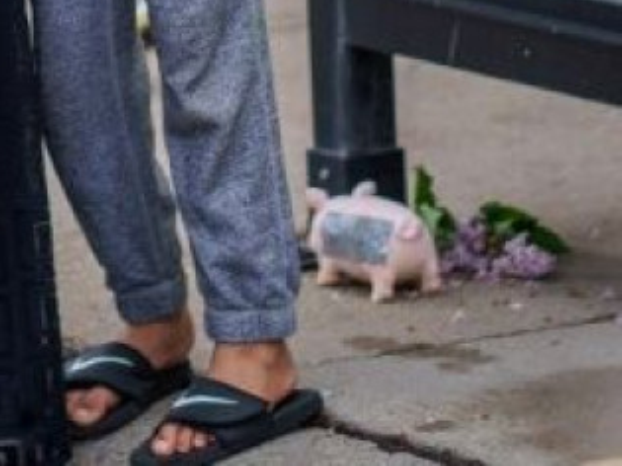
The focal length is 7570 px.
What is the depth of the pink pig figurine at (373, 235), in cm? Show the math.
Endpoints: (305, 246), (435, 246)
Actual size ≈ 15.3 cm
Size in the image = 435 - 305 = 130 px
Depth = focal length · actual size / size in the image = 7570 · 15.3 / 130 = 890.9 cm
